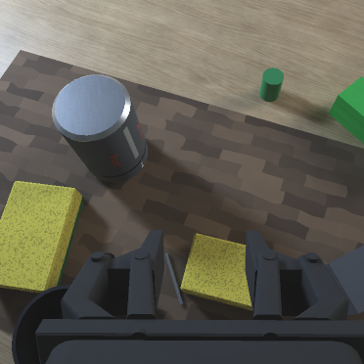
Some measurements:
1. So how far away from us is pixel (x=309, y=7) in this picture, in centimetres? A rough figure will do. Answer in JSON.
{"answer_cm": 52}
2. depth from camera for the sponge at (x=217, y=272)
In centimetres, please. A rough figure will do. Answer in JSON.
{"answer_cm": 36}
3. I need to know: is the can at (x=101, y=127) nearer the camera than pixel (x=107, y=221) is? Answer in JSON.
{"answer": true}
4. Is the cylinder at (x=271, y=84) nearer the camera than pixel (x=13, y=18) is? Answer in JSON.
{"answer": true}
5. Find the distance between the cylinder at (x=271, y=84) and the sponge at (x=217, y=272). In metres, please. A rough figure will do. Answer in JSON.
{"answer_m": 0.23}
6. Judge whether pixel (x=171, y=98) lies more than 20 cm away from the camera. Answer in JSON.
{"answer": true}
